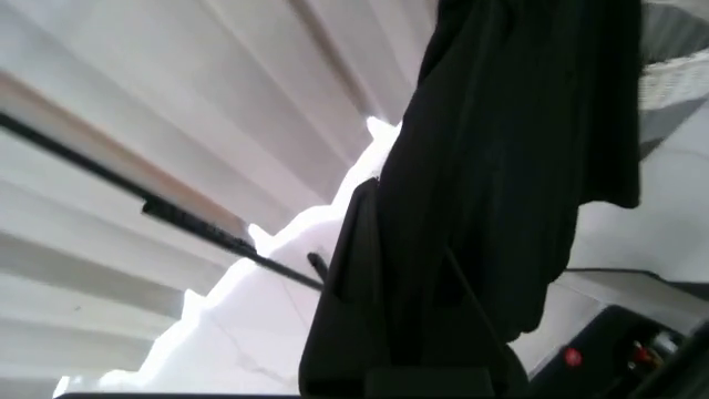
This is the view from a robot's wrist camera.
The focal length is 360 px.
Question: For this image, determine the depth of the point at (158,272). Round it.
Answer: Looks like 1.24 metres.

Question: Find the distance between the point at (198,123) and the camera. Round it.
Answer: Depth: 1.00 metres.

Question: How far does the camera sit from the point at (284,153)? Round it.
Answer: Depth: 1.22 metres.

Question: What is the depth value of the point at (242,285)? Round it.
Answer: The depth is 1.37 metres.

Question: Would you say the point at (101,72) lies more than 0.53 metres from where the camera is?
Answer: Yes.

